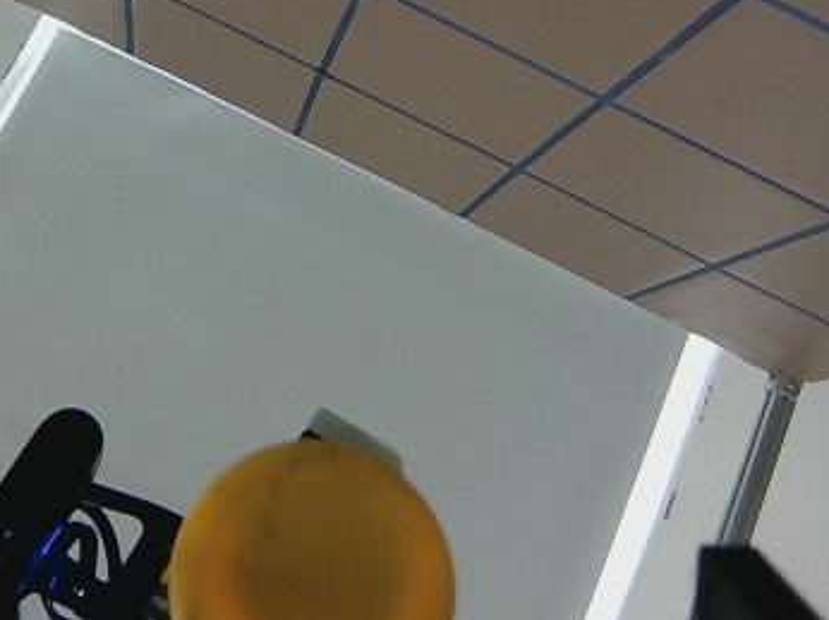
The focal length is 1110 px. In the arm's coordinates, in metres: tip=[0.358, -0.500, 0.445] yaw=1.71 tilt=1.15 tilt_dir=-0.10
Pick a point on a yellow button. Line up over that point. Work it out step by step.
Yellow button: pixel (315, 570)
Where the gripper would land: above the picture
Error right in the picture ≈ -0.004 m
Error up in the picture ≈ -0.043 m
Picture right, in the arm's axes = (cos(yaw), sin(yaw)) = (cos(1.71), sin(1.71)) = (-0.139, 0.990)
Picture up, in the arm's axes = (-sin(yaw), cos(yaw)) = (-0.990, -0.139)
Move = error right · picture right + error up · picture up = -0.004 · (-0.139, 0.990) + (-0.043) · (-0.990, -0.139) = (0.043, 0.002) m
Goal = tip + move = (0.358, -0.500) + (0.043, 0.002) = (0.401, -0.498) m
Distance to move = √(0.043² + 0.002²) = 0.043 m
Lined up already (within 0.02 m)? 0.043 ≥ 0.02, so no
